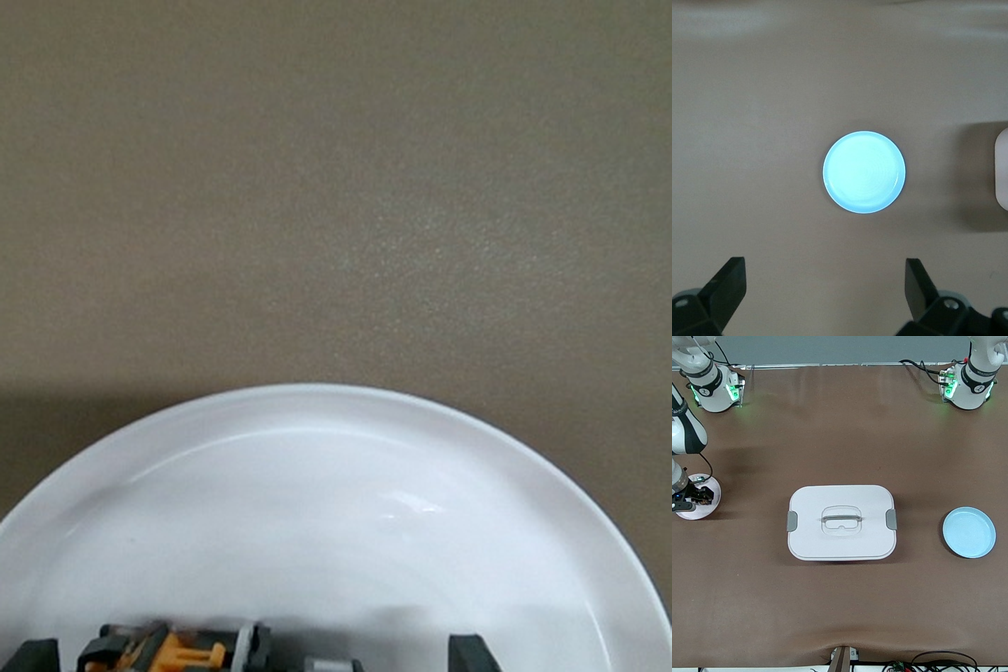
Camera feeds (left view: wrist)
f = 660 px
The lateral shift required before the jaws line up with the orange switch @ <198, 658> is 1.2 centimeters to the left.
